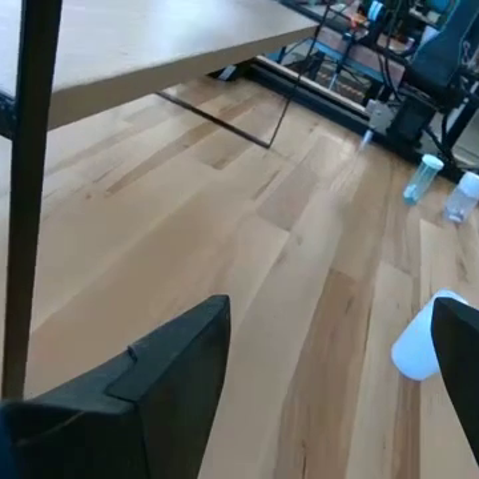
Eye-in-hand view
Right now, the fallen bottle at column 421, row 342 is 20.1 centimeters from the gripper tips.
